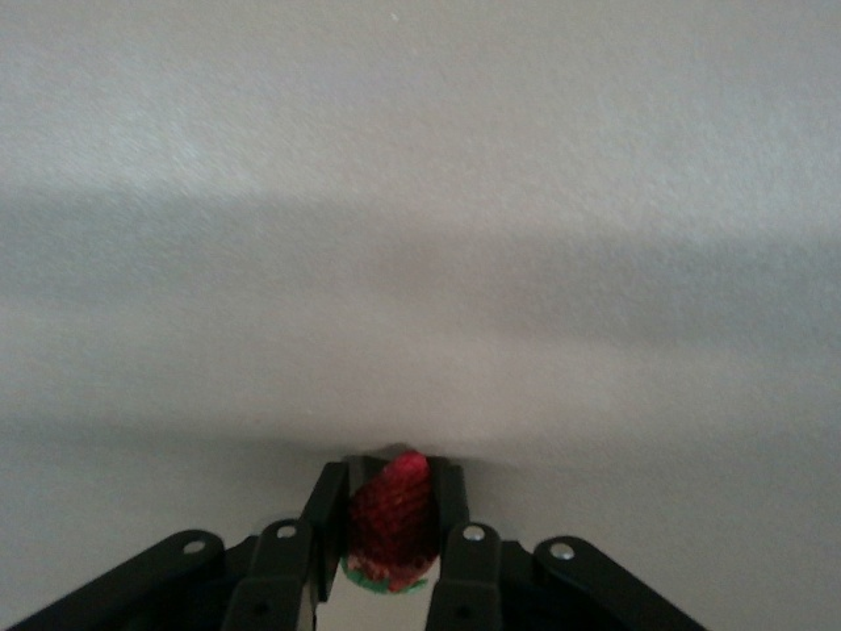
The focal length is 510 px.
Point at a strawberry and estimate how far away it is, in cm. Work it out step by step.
Location: (390, 515)
Endpoints: (392, 460), (392, 592)
Apparent size = 592 − 460 = 132 px
True size ≈ 3.5 cm
Distance = focal length × true size ÷ apparent size = 510 × 3.5 ÷ 132 = 13.5 cm
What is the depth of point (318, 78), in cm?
13.7
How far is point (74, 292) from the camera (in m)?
0.152
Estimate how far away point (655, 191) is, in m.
0.138
